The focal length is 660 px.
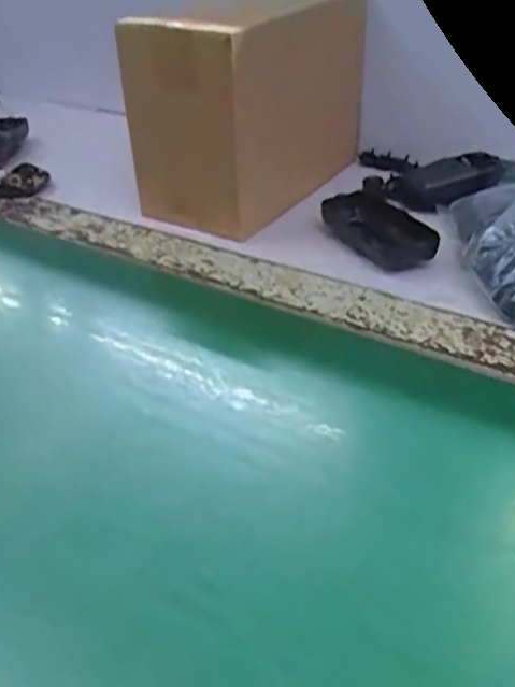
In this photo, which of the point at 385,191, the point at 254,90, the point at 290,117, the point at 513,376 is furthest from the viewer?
the point at 385,191

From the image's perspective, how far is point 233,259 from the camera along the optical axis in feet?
1.79

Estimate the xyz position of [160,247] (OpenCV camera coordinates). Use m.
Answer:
(-0.082, -0.081, 0.561)

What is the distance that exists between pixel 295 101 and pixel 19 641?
2.188 ft

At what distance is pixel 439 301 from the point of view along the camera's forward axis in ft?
1.56

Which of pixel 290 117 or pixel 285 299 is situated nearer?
pixel 285 299

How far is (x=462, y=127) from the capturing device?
0.79 metres

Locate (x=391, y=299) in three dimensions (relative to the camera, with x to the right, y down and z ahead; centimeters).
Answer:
(9.8, -3.2, 48.1)

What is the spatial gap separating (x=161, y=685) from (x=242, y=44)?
71.7cm

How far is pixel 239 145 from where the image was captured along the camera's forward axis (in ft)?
1.73

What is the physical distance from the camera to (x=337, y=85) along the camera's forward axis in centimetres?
62.0

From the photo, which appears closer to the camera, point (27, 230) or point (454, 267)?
point (454, 267)

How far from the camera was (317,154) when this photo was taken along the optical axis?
2.088 feet

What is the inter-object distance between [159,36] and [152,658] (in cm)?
68.4

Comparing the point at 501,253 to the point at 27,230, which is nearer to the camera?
the point at 501,253

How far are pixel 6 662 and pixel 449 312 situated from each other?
66.3 centimetres

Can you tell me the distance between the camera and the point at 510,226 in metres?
0.47

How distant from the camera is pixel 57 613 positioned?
0.77 meters

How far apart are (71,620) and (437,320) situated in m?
0.58

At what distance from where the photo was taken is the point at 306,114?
596 mm

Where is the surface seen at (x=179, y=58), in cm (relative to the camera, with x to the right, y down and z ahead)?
(-6.1, -22.1, 51.7)

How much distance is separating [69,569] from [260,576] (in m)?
0.22

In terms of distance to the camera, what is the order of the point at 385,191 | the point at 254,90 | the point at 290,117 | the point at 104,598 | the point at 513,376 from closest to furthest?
the point at 513,376 → the point at 254,90 → the point at 290,117 → the point at 385,191 → the point at 104,598
